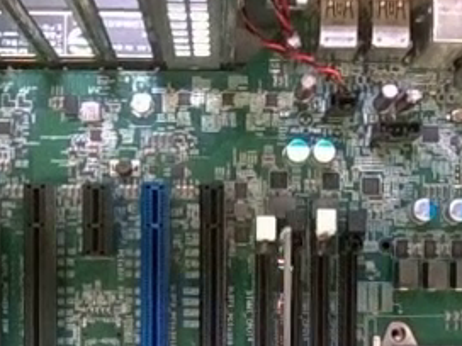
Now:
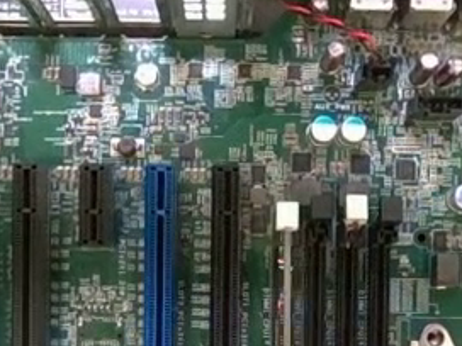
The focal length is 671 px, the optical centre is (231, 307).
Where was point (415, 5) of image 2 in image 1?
[376, 43]
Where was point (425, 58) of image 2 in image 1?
[386, 88]
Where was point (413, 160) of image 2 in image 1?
[377, 177]
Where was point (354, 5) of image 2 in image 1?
[323, 43]
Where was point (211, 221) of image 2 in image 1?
[199, 232]
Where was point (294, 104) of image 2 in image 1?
[272, 128]
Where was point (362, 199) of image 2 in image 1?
[331, 212]
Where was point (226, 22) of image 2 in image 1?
[211, 57]
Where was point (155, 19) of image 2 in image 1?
[148, 54]
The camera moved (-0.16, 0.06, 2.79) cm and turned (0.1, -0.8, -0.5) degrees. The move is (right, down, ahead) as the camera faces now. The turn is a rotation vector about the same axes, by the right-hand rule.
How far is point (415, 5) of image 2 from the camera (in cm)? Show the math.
Same point in image 1: (376, 43)
Lens distortion: small
With the camera's turn undone = (376, 43) rotated by (-0.1, 0.8, 0.5) degrees = (388, 45)
Disparity in y = 45 − 5 = 40 px
Pixels from centre = 45 − 307 = -262 px
Depth = (focal length × move down − pixels from centre × move ahead) ÷ disparity = (671 × 0.06 − (-262) × 2.79) ÷ 40 = (40.26 − (-730.98)) ÷ 40 = 771.24 ÷ 40 = 19.3 cm
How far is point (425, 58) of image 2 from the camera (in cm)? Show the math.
Same point in image 1: (386, 88)
Lens distortion: small
With the camera's turn undone = (386, 88) rotated by (-0.1, 0.8, 0.5) degrees = (398, 90)
Disparity in y = 90 − 58 = 32 px
Pixels from centre = 90 − 307 = -217 px
Depth = (focal length × move down − pixels from centre × move ahead) ÷ disparity = (671 × 0.06 − (-217) × 2.79) ÷ 32 = (40.26 − (-605.43)) ÷ 32 = 645.69 ÷ 32 = 20.2 cm
